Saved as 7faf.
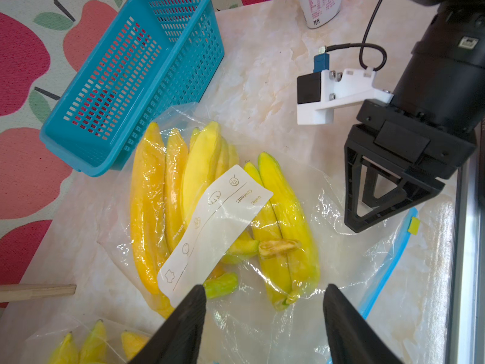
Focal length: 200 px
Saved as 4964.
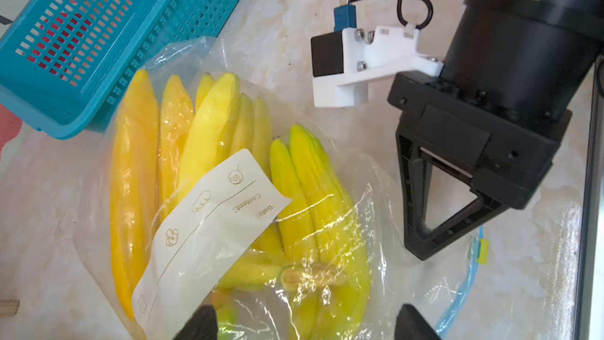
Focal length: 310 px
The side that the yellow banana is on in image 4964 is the left.
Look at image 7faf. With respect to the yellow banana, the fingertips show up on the right side of the frame.
